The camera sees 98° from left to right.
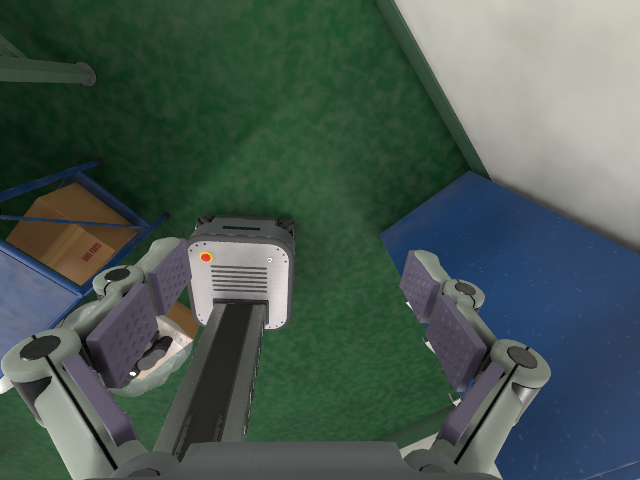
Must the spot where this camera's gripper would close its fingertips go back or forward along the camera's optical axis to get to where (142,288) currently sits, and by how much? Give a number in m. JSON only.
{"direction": "back", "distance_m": 0.043}

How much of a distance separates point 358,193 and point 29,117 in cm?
124.6

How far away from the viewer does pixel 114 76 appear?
94.9 centimetres

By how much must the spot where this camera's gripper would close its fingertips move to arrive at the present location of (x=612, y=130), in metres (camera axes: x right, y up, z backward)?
(0.484, 0.189, -0.311)

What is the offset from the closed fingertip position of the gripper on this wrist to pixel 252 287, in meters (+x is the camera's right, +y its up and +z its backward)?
(-0.256, -0.176, -0.954)

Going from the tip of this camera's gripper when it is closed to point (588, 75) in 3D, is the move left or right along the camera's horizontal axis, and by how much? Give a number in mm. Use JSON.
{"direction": "right", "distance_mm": 419}

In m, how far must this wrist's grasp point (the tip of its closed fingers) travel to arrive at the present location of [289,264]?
0.923

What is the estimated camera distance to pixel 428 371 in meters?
1.787

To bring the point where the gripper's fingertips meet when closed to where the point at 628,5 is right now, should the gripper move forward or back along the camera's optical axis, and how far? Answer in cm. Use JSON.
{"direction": "forward", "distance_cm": 18.1}

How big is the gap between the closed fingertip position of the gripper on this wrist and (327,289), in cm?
131.5

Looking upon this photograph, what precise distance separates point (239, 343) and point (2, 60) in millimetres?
966

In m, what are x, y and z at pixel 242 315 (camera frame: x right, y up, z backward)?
(-0.295, -0.287, -1.055)

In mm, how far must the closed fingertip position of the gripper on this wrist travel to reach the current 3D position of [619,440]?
625

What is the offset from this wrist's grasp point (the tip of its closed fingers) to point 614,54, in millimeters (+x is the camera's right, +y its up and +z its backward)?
(402, 258, -230)

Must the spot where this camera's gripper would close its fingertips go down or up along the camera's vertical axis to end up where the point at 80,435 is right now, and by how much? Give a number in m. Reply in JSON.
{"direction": "down", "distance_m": 0.031}

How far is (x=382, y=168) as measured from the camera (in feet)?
3.750

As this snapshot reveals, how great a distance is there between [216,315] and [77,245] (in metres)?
0.505

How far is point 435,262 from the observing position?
0.128 m

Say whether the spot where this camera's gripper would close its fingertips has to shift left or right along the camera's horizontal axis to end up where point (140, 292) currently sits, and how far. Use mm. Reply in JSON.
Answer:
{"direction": "left", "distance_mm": 52}

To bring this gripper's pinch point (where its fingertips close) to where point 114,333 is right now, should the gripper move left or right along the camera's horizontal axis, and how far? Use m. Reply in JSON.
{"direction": "left", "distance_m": 0.052}
